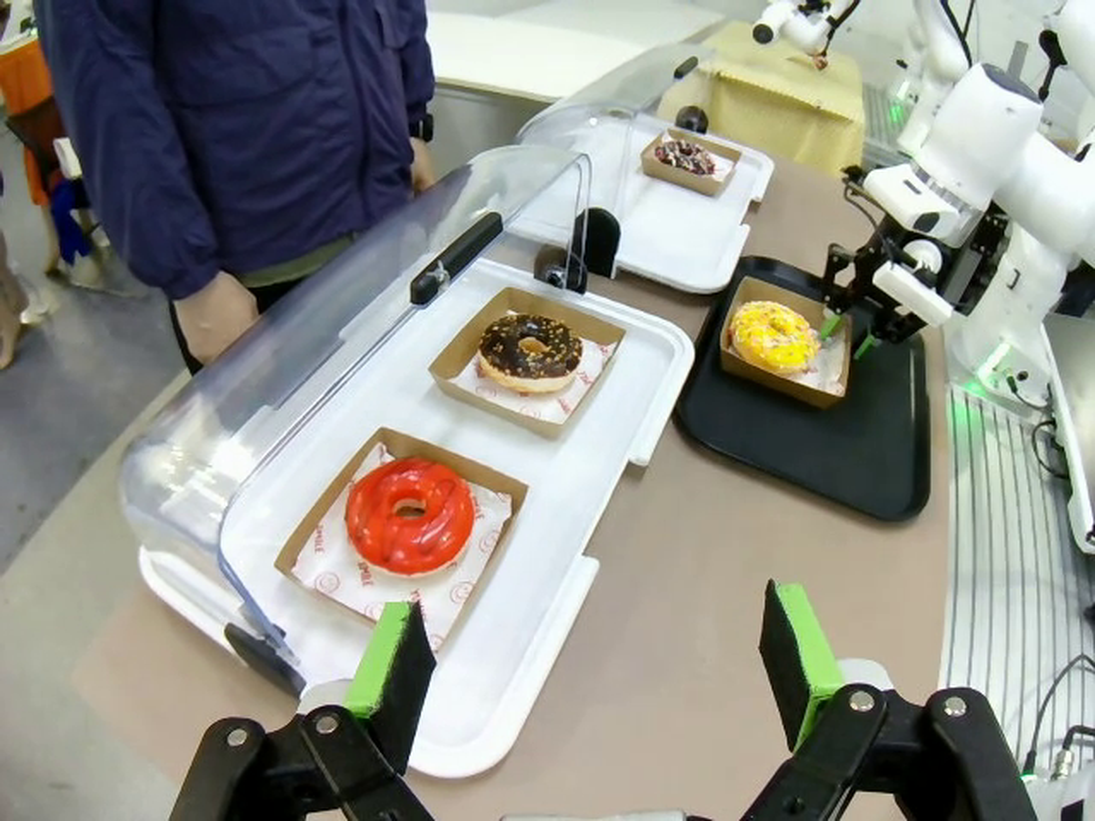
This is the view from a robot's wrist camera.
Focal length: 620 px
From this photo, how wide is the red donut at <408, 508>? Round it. 9 cm.
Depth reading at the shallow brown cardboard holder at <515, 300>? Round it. 60 cm.
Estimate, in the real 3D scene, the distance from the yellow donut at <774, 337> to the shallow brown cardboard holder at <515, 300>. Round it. 26 cm.
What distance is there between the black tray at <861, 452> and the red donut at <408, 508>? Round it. 42 cm.
